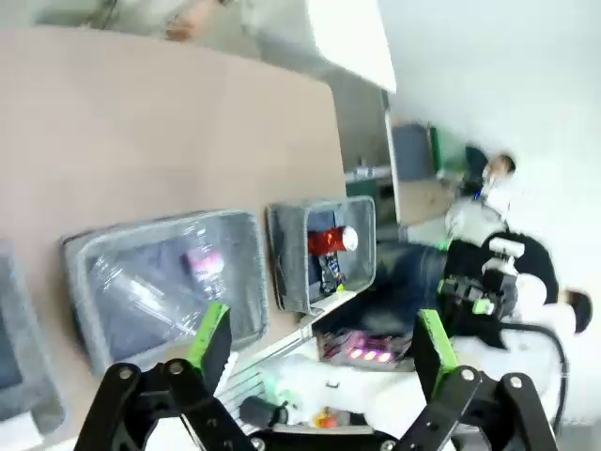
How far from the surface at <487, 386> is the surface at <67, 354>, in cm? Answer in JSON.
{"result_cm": 48.0}

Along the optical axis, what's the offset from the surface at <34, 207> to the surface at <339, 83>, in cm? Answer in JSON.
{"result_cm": 220.9}

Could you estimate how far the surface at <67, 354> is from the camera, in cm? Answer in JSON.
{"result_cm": 36.4}

